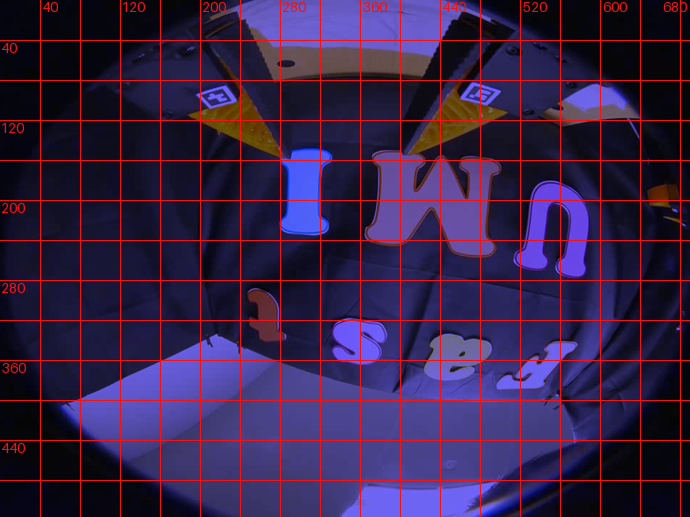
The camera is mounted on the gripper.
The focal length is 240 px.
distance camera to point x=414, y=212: 569 mm
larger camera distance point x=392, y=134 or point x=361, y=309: point x=361, y=309
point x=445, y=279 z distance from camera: 593 mm
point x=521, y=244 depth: 494 mm
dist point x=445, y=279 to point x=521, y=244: 254 mm
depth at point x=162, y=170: 582 mm
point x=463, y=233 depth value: 543 mm
